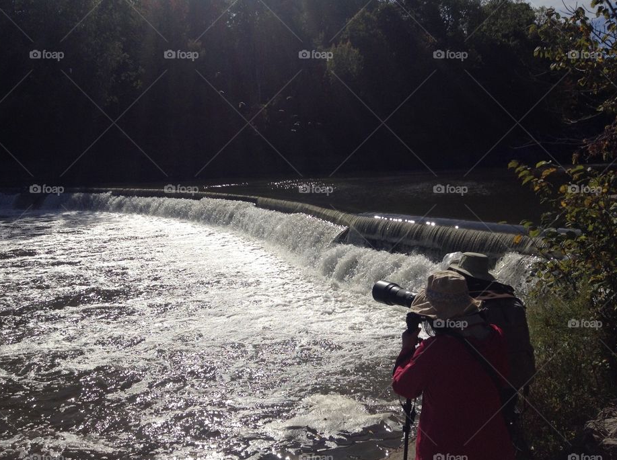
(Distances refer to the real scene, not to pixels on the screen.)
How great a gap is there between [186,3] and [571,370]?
36569 mm

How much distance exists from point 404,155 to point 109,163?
45.7 ft

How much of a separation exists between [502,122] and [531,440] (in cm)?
2980

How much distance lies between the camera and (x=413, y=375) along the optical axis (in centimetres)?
237

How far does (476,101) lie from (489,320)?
30.7 m

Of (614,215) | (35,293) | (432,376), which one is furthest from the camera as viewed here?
(35,293)

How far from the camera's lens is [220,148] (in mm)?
31131

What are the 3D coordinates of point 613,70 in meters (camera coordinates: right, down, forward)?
(1.76, -0.92, 3.72)

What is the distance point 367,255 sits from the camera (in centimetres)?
1009

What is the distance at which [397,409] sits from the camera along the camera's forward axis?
204 inches

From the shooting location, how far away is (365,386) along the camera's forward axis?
225 inches

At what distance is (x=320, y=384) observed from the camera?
19.1ft

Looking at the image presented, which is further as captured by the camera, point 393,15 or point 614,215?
point 393,15

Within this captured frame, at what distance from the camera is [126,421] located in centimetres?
520

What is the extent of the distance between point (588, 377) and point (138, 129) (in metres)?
30.1

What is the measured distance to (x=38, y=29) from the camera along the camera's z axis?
26.7 metres

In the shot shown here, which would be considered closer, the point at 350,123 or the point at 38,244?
the point at 38,244

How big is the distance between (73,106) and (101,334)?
24.2 metres

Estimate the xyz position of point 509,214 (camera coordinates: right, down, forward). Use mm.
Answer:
(3910, -308, 12566)

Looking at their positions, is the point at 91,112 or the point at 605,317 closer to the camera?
the point at 605,317

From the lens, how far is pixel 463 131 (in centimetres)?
3200

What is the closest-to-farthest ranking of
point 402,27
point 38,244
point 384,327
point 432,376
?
point 432,376 < point 384,327 < point 38,244 < point 402,27

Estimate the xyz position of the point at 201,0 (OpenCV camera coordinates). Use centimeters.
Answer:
(-628, -1349, 3765)
